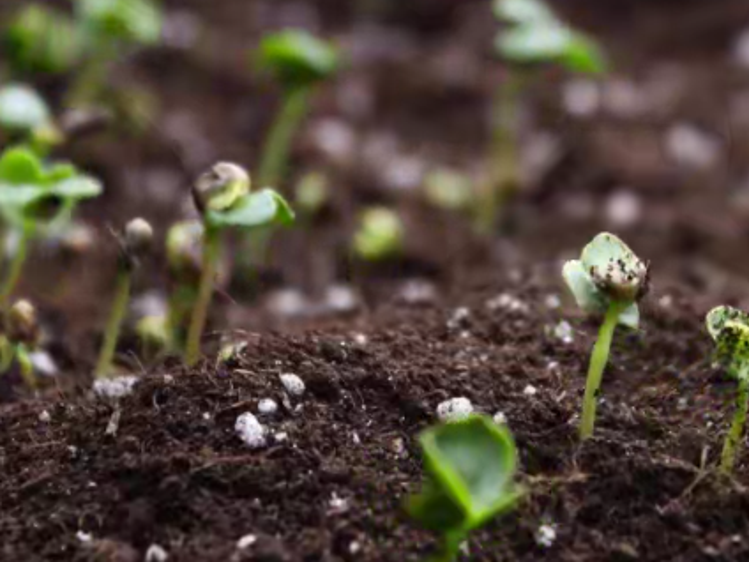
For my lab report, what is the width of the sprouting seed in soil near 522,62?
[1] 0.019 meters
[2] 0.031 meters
[1] 0.019 meters
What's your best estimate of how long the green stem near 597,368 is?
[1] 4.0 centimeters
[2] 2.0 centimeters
[2] 2.0 centimeters
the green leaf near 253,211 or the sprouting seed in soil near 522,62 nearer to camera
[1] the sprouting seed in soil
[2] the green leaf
[2] the green leaf
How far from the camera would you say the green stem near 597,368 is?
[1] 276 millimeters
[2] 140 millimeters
[1] 276 millimeters
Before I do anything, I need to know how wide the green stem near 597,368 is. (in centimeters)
0.2 centimeters
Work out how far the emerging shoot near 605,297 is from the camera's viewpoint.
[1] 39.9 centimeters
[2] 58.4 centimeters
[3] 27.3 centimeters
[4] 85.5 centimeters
[3] 27.3 centimeters
